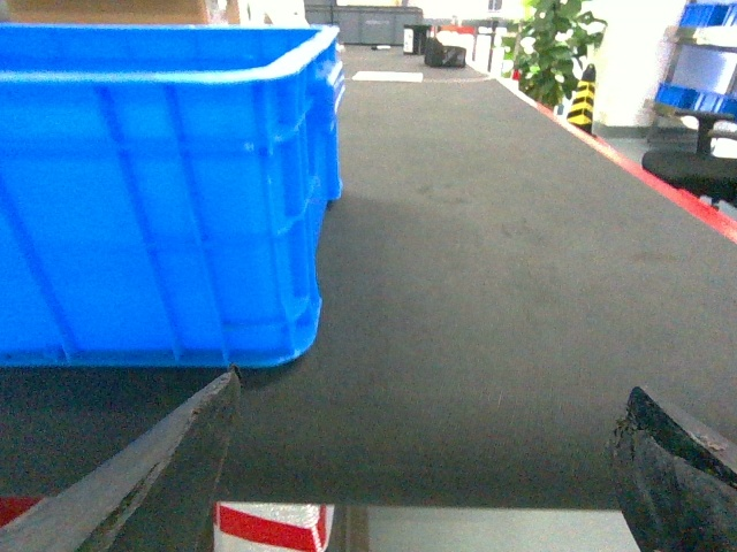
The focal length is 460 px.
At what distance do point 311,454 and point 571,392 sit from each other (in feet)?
0.52

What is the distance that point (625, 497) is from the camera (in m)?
0.09

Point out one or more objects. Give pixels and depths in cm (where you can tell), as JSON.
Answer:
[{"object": "potted plant", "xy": [560, 46]}, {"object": "office chair", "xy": [698, 173]}, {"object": "box", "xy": [151, 197], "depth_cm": 22.5}]

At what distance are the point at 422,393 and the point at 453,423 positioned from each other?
2.6 cm

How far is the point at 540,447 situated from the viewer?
25.2 centimetres

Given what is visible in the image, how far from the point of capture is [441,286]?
1.222 ft

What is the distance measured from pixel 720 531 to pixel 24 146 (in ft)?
0.90

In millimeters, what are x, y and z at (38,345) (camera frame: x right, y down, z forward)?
(-203, 35, 277)

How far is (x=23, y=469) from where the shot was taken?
9.18 inches

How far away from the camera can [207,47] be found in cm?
47.0

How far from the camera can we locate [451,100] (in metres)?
1.09

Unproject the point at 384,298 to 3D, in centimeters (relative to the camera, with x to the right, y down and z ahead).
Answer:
(0.6, 0.9, 35.6)

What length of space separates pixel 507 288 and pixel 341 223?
0.19 m

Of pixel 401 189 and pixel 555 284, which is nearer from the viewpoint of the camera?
pixel 555 284

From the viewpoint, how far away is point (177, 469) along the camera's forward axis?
0.08 metres

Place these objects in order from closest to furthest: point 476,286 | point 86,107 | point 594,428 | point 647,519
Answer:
point 647,519 → point 86,107 → point 594,428 → point 476,286

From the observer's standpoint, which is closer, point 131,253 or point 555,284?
point 131,253

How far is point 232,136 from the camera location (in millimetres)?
211
